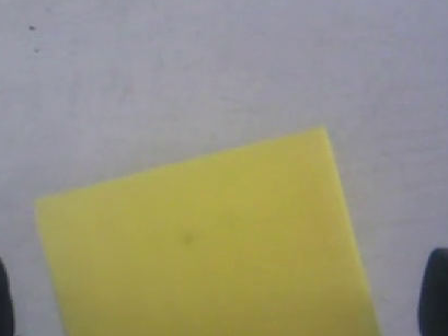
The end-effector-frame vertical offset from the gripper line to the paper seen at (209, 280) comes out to 18 mm up.
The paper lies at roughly 100 mm from the camera.
